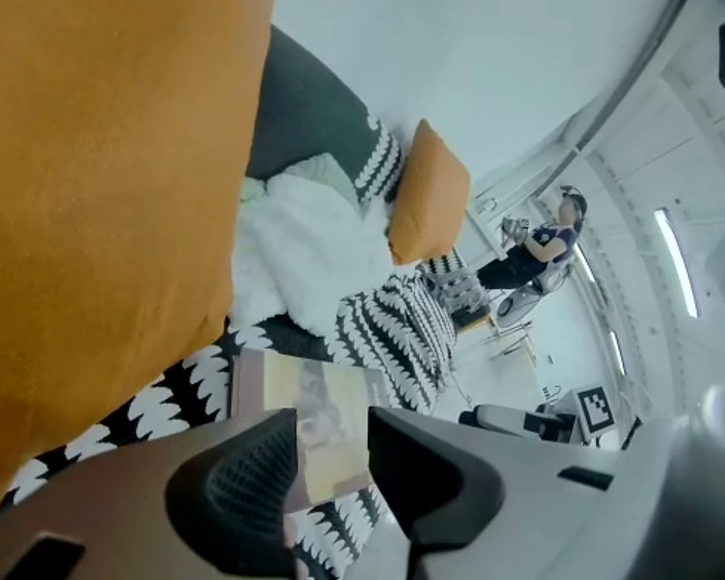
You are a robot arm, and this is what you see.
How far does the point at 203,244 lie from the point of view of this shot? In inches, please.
Estimated at 5.1 inches.
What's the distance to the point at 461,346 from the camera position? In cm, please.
Its depth is about 268.2 centimeters.
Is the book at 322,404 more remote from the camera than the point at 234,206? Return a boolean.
true
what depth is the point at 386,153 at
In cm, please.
51.7 centimeters or so.
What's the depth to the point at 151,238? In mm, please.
I'd estimate 86 millimeters.
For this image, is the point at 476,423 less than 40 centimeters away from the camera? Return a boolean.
true
